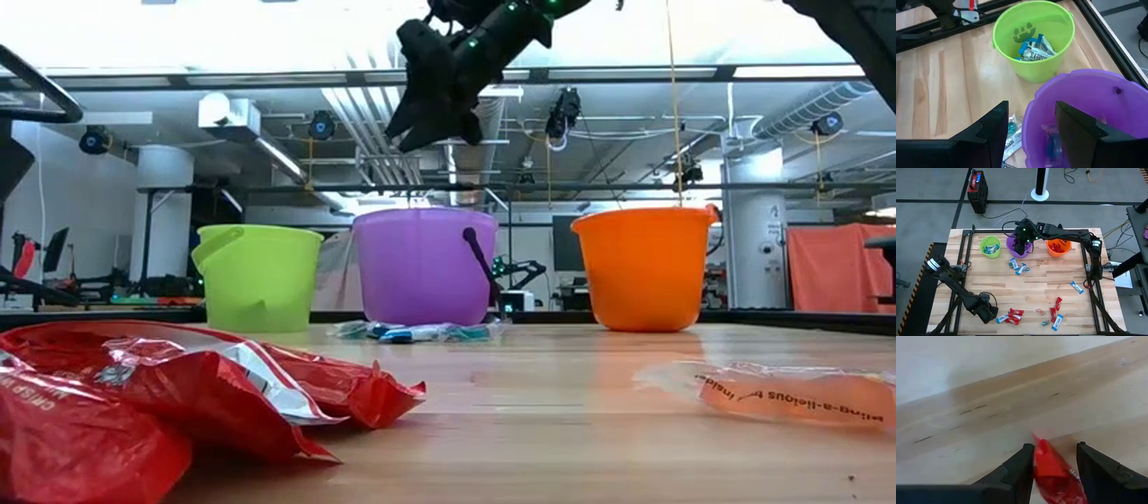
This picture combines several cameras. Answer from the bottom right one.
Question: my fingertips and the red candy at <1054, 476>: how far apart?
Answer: 1.8 centimeters

